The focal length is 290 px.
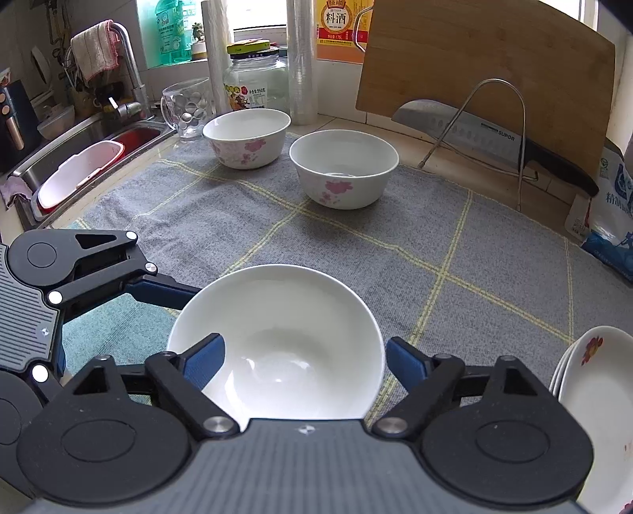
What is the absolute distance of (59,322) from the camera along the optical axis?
9.3cm

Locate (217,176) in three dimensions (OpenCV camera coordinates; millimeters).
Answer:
(-111, -119, 346)

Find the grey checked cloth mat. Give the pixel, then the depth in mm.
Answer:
(395, 245), 257 mm

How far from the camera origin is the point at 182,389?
7.0 centimetres

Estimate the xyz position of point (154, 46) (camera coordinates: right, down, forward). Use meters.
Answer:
(-0.432, -0.637, 0.568)

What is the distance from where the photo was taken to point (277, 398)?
0.148 metres

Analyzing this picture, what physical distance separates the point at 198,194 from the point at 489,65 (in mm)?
399

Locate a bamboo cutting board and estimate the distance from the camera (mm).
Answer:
(481, 49), 240 mm

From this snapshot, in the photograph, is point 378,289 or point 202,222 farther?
point 202,222

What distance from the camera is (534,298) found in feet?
0.706

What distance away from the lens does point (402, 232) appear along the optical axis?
26.9 centimetres

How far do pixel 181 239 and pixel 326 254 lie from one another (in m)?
0.141

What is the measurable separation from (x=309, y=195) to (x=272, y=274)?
145 millimetres

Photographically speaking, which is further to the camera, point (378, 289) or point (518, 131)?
point (518, 131)

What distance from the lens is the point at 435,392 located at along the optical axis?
6.7 cm

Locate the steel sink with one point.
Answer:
[71, 157]

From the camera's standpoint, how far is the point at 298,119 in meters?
0.449

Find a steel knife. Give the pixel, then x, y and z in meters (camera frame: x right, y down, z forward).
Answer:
(474, 131), at (0.211, -0.174, 0.293)

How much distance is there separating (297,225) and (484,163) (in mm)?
324

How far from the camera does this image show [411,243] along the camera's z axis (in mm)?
261

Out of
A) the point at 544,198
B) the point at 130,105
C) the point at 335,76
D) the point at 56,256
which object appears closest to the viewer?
the point at 56,256
